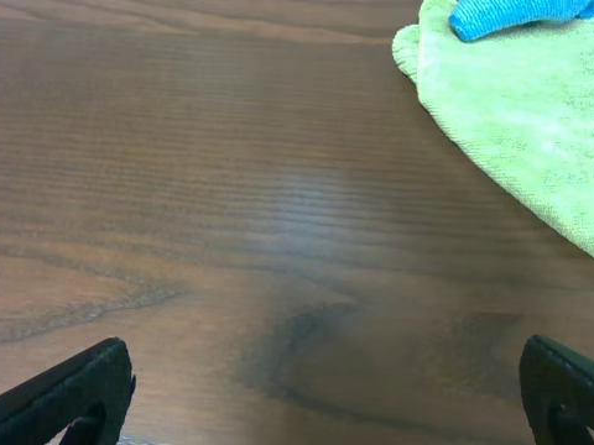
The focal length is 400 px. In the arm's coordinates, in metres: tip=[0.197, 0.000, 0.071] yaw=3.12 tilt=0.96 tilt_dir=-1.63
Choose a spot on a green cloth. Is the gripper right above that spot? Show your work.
Green cloth: pixel (593, 148)
Going straight down, the gripper lands at: (308, 404)
Offset right in the image ≈ 0.152 m
Offset up in the image ≈ 0.127 m
Image right, in the arm's axes = (cos(yaw), sin(yaw)) = (cos(3.12), sin(3.12)) = (-1.000, 0.022)
Image up, in the arm's axes = (-sin(yaw), cos(yaw)) = (-0.022, -1.000)
Move = offset right × image right + offset up × image up = 0.152 × (-1.000, 0.022) + 0.127 × (-0.022, -1.000) = (-0.155, -0.124) m
Goal = tip + move = (0.197, 0.000) + (-0.155, -0.124) = (0.042, -0.124) m
Length of the move = √((-0.155)² + (-0.124)²) = 0.198 m
Lined up (within 0.02 m)? 0.198 ≥ 0.02, so no
